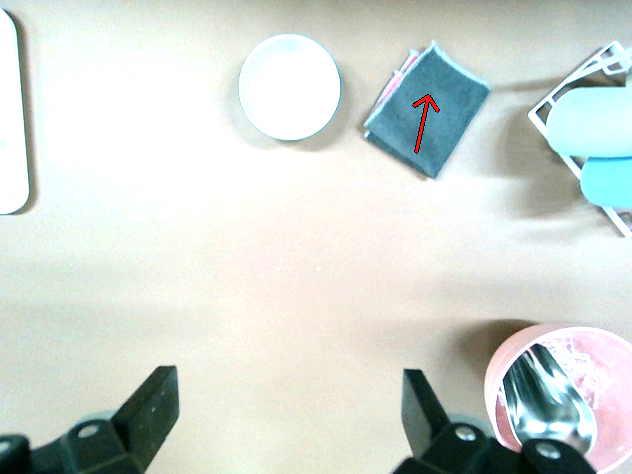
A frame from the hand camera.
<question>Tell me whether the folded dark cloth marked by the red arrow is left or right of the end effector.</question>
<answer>right</answer>
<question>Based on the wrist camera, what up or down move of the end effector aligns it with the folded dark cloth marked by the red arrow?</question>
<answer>up 204 millimetres</answer>
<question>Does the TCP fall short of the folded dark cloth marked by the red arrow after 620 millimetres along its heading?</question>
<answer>no</answer>
